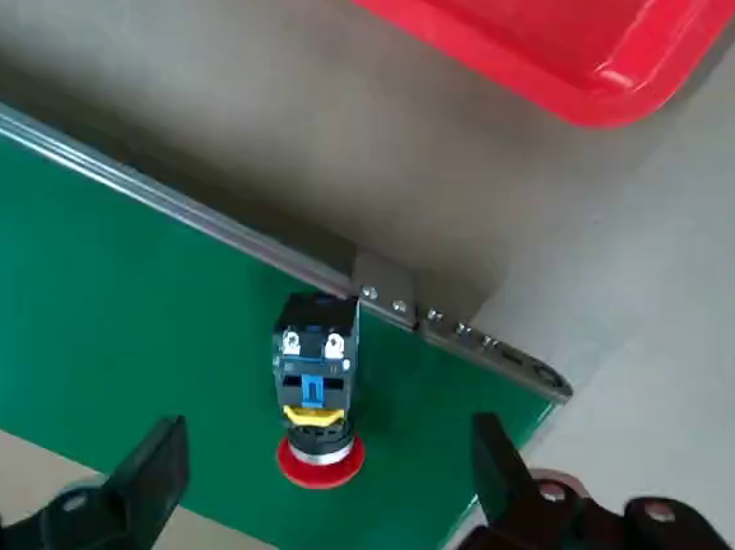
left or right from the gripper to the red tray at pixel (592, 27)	Right
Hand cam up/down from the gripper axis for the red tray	Up
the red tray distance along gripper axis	9.3 cm
